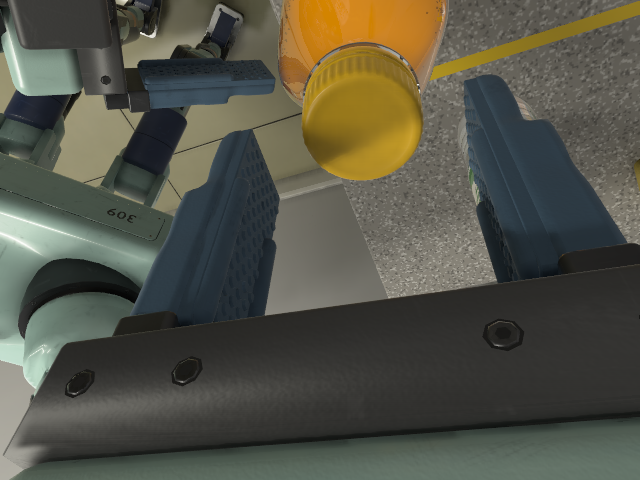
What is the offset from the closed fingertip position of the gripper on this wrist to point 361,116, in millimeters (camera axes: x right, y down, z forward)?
(0, -9, 2)

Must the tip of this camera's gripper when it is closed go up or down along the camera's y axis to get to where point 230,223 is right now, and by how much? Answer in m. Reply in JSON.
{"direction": "down", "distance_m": 0.026}

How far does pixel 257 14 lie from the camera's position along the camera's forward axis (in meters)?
1.23

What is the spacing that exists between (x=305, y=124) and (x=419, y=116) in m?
0.04

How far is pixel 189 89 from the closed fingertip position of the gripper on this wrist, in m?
0.16

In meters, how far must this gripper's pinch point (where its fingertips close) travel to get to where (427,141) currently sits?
0.29

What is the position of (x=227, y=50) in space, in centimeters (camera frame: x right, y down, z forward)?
(-23.3, -47.8, 121.5)

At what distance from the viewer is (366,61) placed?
0.487 ft

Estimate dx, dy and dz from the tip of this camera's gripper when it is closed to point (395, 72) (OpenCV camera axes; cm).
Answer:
(1.0, -2.2, -0.1)

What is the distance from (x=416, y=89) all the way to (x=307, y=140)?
1.52 inches

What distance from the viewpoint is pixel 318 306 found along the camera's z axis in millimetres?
1095

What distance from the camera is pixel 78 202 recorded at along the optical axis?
59.9 cm

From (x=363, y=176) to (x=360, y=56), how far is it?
39mm

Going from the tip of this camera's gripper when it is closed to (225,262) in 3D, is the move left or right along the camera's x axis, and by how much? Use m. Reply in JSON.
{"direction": "left", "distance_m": 0.034}

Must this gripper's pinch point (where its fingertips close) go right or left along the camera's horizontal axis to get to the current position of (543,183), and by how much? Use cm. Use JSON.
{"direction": "right", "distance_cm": 3.0}

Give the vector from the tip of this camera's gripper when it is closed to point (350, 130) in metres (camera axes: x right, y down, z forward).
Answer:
(-0.003, -0.006, 0.006)

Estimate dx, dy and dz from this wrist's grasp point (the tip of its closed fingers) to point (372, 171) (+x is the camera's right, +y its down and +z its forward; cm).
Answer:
(0.5, 0.6, 1.6)

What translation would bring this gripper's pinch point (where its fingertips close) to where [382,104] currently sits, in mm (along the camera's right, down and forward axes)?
(6, -12, -1)

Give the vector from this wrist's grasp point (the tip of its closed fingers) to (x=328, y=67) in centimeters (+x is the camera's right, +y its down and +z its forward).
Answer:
(-1.0, -2.6, 0.5)

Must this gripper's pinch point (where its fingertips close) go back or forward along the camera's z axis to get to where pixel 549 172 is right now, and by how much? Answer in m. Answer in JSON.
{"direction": "back", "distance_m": 0.055}
